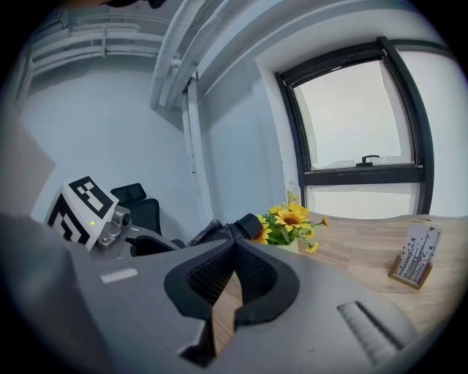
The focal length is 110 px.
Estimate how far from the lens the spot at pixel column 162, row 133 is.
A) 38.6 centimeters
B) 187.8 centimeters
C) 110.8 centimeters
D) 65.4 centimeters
C) 110.8 centimeters
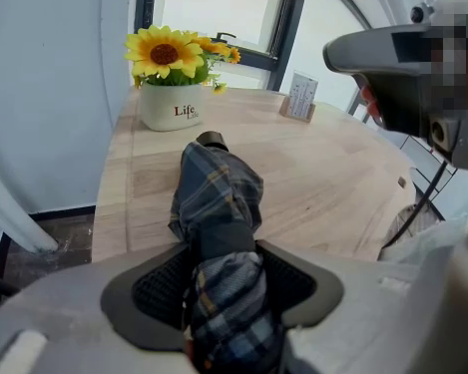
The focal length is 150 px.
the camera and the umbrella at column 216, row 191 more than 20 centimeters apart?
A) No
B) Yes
A) No
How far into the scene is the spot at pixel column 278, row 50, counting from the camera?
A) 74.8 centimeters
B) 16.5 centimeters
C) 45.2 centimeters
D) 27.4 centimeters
A) 74.8 centimeters
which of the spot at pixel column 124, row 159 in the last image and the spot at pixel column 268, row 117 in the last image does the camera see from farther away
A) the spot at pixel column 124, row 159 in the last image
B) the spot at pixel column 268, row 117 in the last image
B) the spot at pixel column 268, row 117 in the last image
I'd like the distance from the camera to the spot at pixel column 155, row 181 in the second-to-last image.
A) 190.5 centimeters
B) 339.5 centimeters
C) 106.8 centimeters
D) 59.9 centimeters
C) 106.8 centimeters
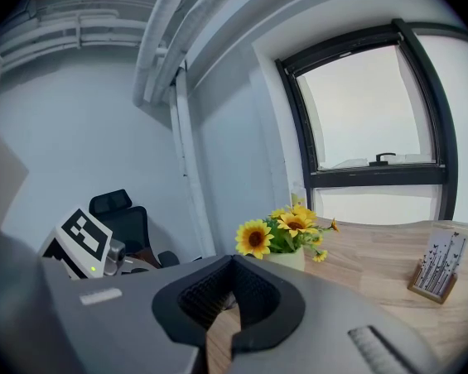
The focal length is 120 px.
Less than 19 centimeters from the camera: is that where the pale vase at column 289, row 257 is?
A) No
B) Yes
A) No
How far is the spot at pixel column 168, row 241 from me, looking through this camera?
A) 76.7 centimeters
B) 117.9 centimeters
B) 117.9 centimeters
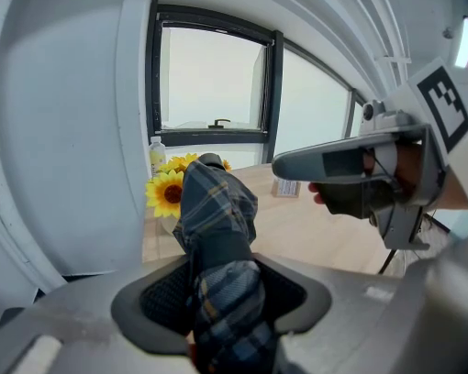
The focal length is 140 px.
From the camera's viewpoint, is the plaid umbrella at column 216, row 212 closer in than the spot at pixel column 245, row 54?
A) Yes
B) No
A) Yes
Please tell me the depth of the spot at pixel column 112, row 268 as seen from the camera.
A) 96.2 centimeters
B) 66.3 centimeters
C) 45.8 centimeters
B) 66.3 centimeters
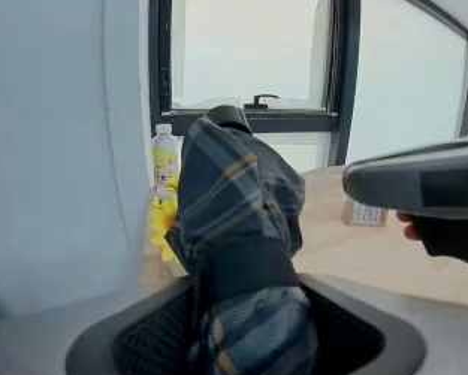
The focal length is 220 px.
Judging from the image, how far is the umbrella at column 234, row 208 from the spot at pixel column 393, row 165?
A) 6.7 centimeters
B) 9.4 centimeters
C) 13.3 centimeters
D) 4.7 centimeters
B) 9.4 centimeters
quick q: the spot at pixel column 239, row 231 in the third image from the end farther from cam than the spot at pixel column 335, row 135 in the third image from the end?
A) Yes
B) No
B) No
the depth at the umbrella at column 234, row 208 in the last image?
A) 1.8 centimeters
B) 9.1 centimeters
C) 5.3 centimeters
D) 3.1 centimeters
B) 9.1 centimeters
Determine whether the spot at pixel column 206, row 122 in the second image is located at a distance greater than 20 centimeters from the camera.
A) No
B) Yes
B) Yes
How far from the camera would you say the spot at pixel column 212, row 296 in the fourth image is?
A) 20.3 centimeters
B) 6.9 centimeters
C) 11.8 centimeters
B) 6.9 centimeters
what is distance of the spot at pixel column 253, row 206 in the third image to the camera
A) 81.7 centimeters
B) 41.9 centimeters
A) 81.7 centimeters
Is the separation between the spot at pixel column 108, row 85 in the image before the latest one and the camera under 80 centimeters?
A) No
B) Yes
B) Yes
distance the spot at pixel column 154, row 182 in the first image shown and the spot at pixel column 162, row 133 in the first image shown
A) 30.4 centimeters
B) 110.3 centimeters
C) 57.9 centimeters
C) 57.9 centimeters
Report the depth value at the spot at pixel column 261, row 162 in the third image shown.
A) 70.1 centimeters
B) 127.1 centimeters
A) 70.1 centimeters
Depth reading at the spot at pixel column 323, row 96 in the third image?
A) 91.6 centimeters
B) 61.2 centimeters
B) 61.2 centimeters
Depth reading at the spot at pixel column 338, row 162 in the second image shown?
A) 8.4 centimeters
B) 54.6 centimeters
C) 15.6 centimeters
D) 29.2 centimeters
D) 29.2 centimeters
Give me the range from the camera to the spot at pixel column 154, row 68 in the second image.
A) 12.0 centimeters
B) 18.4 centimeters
A) 12.0 centimeters
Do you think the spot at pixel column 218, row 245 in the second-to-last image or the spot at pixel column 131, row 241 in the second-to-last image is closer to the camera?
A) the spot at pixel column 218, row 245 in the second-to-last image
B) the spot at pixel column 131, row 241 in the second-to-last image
A) the spot at pixel column 218, row 245 in the second-to-last image
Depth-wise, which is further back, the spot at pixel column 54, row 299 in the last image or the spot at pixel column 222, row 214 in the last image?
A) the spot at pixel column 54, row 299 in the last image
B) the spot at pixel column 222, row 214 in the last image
A) the spot at pixel column 54, row 299 in the last image
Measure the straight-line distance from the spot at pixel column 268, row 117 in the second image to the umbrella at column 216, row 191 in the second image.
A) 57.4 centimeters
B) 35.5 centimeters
B) 35.5 centimeters
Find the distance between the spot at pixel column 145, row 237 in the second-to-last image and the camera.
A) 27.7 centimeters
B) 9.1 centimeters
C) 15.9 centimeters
A) 27.7 centimeters
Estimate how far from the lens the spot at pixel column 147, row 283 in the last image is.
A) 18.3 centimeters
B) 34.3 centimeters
B) 34.3 centimeters
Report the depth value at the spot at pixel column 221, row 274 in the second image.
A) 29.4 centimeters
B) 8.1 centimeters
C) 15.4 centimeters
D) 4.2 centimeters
B) 8.1 centimeters
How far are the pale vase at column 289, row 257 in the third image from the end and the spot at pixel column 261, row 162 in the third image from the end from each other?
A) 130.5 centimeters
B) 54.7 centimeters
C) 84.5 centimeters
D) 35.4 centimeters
B) 54.7 centimeters
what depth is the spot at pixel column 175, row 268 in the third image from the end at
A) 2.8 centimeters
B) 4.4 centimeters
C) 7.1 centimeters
C) 7.1 centimeters
